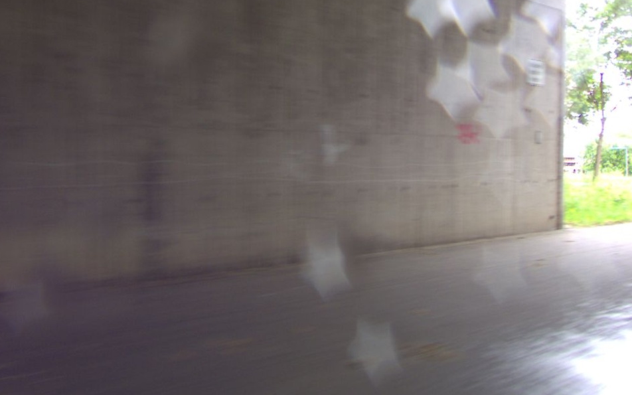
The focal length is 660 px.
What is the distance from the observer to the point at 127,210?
643 cm

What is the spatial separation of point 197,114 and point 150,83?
635 millimetres

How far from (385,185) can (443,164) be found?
4.47 feet

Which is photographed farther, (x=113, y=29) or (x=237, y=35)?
(x=237, y=35)

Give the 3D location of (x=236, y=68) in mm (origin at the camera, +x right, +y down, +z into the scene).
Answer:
(-891, -1385, 7271)

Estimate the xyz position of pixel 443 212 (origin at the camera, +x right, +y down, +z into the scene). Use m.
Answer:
(1.89, 0.21, 10.14)

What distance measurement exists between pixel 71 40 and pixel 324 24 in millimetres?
3379

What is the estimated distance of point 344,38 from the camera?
844 centimetres

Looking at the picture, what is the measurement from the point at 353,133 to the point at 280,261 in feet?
6.50

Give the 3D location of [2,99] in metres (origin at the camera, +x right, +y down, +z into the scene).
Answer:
(-2.74, -0.82, 5.51)

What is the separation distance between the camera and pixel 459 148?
34.0ft

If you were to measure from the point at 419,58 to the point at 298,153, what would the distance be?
8.83ft

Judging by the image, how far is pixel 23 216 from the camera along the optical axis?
5715 mm

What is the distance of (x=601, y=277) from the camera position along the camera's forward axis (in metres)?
7.82

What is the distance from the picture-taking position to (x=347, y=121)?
860 cm

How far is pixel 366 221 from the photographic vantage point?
8943 mm

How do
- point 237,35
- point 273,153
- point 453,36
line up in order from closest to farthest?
1. point 237,35
2. point 273,153
3. point 453,36

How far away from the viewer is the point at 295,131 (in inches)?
313

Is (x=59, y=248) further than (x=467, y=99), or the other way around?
(x=467, y=99)

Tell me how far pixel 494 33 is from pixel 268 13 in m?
4.84

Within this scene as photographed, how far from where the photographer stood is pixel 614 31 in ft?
85.5

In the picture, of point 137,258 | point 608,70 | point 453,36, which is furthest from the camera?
point 608,70

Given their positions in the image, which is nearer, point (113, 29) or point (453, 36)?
point (113, 29)
